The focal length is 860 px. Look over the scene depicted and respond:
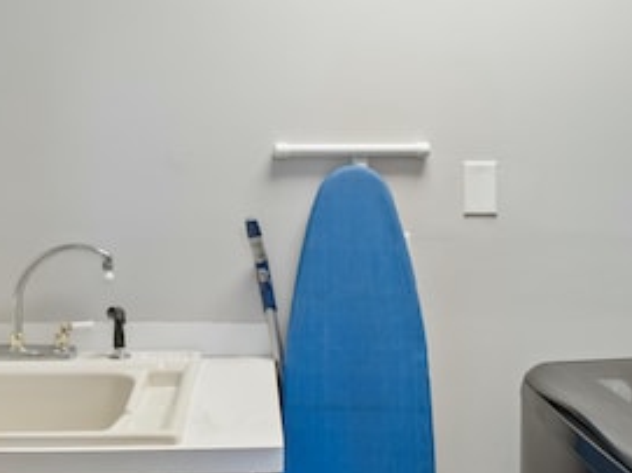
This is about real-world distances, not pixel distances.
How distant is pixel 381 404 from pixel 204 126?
735 millimetres

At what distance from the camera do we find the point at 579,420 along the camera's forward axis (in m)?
1.51

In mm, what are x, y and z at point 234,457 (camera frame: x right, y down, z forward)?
(-128, 341, 1346)

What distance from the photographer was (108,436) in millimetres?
1353

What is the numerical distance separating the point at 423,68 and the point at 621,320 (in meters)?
0.75

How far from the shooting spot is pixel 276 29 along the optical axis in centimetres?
196

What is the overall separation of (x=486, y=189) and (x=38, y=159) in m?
1.03

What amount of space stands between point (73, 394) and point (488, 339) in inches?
37.2

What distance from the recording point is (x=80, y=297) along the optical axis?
1958mm

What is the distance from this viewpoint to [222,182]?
1969 mm

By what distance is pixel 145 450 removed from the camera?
4.36 ft

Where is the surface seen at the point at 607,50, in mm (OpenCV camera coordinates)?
(671, -433, 2014)

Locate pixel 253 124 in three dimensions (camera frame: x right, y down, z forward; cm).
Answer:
(-15, -26, 197)

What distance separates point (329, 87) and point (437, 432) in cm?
83

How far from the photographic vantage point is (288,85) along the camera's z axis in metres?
1.97

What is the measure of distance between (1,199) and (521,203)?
1197mm

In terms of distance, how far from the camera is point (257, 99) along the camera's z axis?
6.45ft

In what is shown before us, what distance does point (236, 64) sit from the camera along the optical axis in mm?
1956
